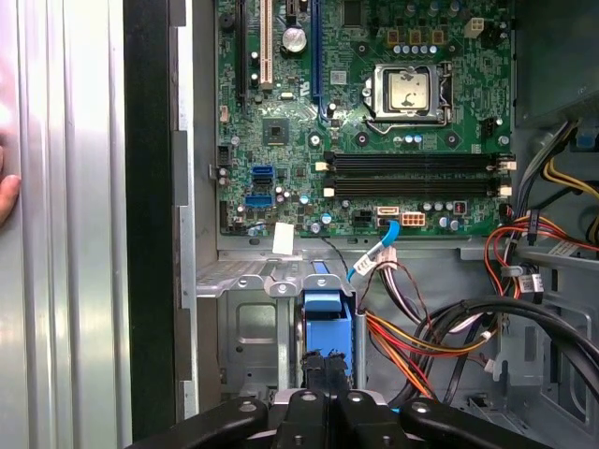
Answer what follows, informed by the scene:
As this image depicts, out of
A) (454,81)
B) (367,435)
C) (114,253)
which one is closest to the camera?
(367,435)

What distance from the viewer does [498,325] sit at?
268 mm

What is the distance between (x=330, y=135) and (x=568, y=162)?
20.9 cm

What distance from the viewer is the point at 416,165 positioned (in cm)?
30.2

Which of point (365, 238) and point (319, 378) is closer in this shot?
point (319, 378)

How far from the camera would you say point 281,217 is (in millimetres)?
308

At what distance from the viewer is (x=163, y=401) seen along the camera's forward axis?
0.505ft

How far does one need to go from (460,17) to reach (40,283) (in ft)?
1.404

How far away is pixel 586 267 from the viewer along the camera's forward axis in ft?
0.725

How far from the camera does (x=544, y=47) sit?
280mm

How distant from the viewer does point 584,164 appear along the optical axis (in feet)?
1.043

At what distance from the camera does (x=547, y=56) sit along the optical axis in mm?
276

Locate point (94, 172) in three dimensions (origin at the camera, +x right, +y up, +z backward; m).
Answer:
(-0.181, 0.050, -0.325)

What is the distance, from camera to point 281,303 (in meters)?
0.173

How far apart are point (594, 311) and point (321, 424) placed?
0.213m

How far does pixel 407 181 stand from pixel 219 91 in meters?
0.172

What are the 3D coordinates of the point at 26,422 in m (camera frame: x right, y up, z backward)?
(-0.243, -0.172, -0.326)

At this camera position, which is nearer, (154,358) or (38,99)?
(154,358)

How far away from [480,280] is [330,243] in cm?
13.6

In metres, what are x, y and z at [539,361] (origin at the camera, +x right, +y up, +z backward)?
(0.177, -0.097, -0.269)

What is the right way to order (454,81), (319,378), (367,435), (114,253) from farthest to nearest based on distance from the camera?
(114,253) → (454,81) → (319,378) → (367,435)

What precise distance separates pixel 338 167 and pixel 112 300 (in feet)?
0.752

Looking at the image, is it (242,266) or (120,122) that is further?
(120,122)
